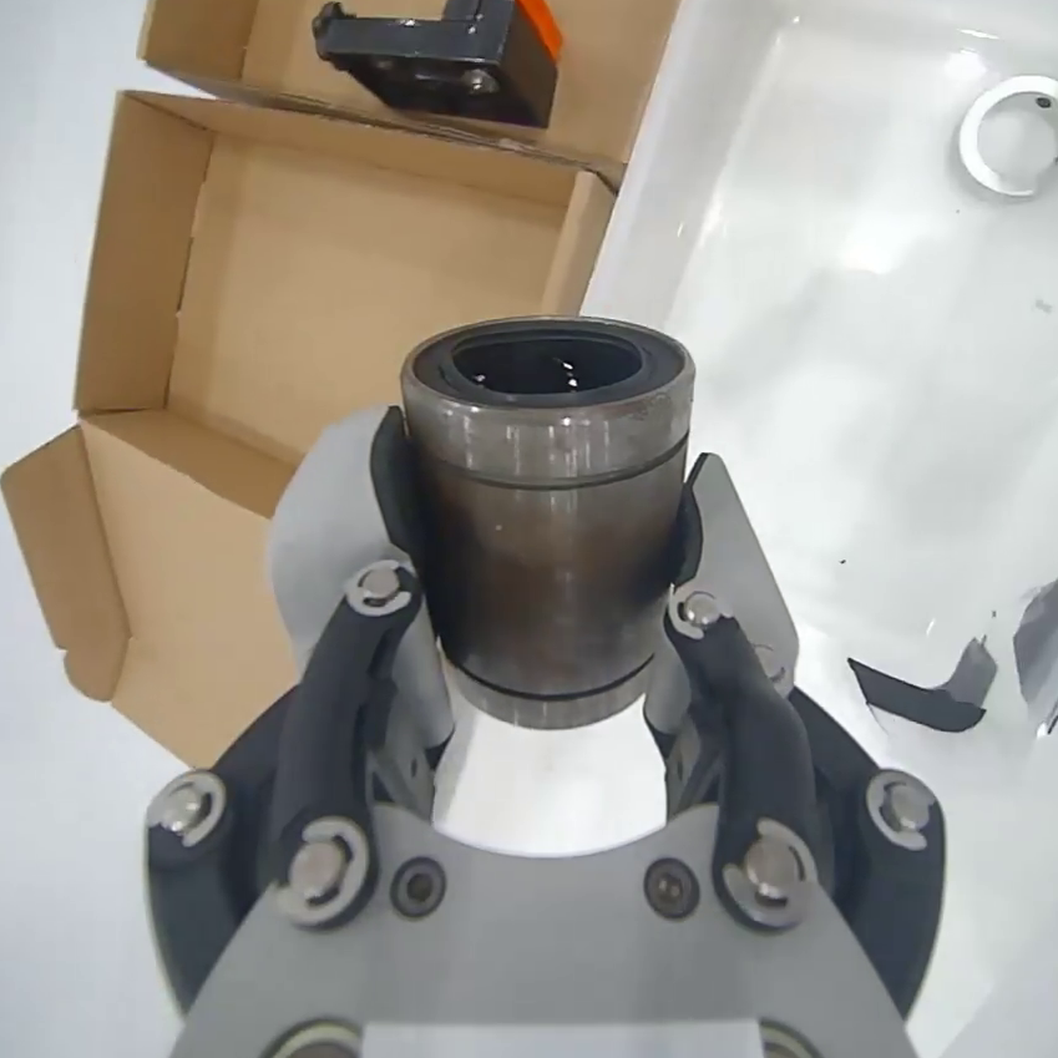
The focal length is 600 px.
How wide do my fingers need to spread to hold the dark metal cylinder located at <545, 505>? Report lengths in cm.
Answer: approx. 4.5 cm
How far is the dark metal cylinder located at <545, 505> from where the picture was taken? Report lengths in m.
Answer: approx. 0.092 m
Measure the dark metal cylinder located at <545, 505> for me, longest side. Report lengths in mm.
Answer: approx. 79 mm
